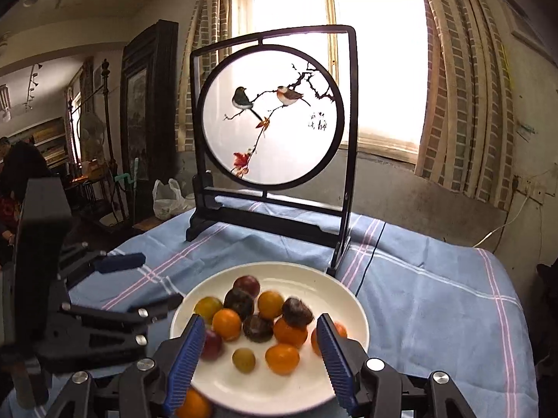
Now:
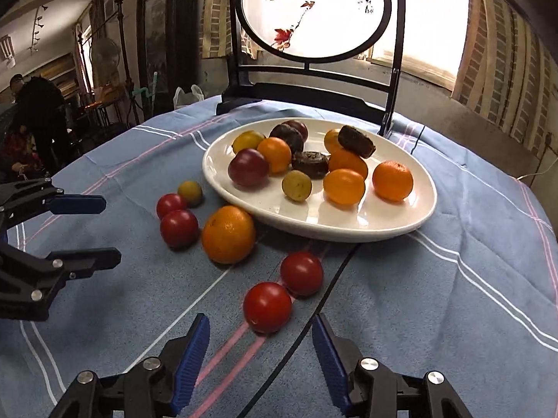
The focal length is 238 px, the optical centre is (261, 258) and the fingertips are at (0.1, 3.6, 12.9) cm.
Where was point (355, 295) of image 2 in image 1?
out of view
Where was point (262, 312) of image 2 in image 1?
out of view
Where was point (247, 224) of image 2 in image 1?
[204, 404]
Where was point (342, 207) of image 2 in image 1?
[281, 374]
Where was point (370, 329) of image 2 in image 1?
out of view
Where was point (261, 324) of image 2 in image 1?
out of view
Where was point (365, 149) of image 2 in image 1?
[304, 322]
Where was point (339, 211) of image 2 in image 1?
[278, 376]
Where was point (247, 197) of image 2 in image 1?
[207, 367]
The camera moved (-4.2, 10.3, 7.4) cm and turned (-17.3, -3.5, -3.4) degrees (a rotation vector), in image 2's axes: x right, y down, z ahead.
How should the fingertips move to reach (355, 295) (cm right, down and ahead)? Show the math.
In image 1: out of view, so can't triangulate
Depth by eye ≈ 15.2 cm
Right of the camera ≈ 6.4 cm
Down from the camera ≈ 2.5 cm
From the fingertips = (right, down, depth) - fingertips = (6.4, 2.5, 15.2) - (0.1, 3.6, 12.9) = (6.3, -1.1, 2.3) cm
Would the fingertips close on that exact spot? no
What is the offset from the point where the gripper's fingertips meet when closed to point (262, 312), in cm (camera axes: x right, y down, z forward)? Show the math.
In image 1: out of view, so can't triangulate
Depth by eye ≈ 13.2 cm
Right of the camera = (x - centre x) * depth / focal length = (262 - 261) * 13.2 / 238 = 0.1 cm
Down from the camera = (y - centre y) * depth / focal length = (312 - 258) * 13.2 / 238 = 3.0 cm
From the fingertips = (right, down, depth) - fingertips = (0.1, 3.0, 13.2) - (0.1, 3.6, 12.9) = (0.0, -0.6, 0.3) cm
Would the fingertips close on that exact spot? yes
